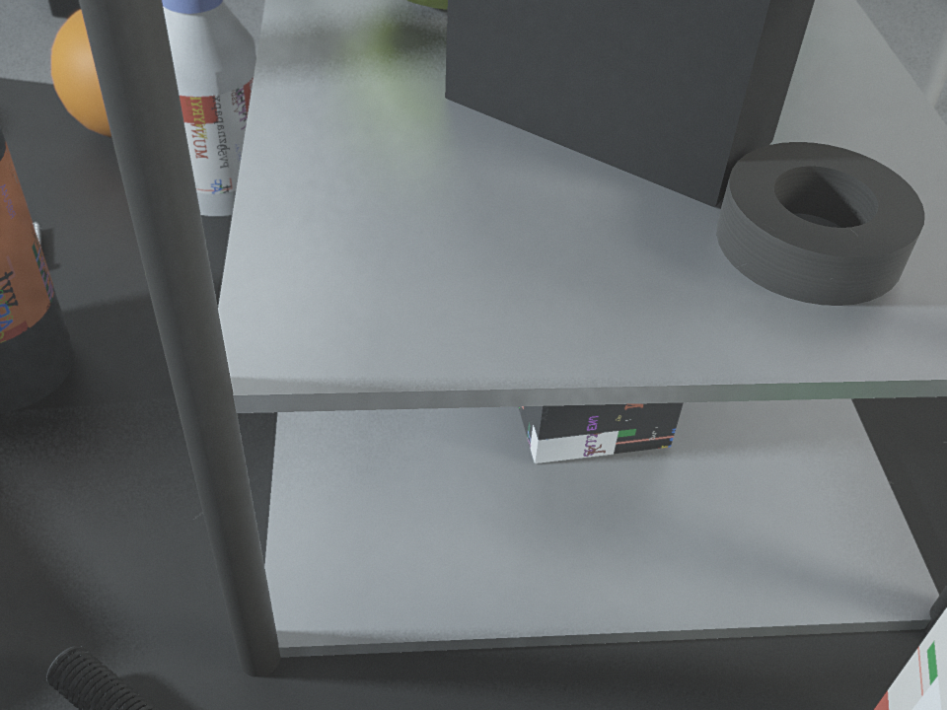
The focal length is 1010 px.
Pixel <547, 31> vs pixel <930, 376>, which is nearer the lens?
pixel <930, 376>
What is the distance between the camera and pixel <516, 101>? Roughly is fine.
about 14 inches
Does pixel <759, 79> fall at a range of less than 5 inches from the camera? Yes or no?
no
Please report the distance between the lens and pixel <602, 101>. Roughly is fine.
about 13 inches
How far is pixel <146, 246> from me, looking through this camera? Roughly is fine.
about 9 inches
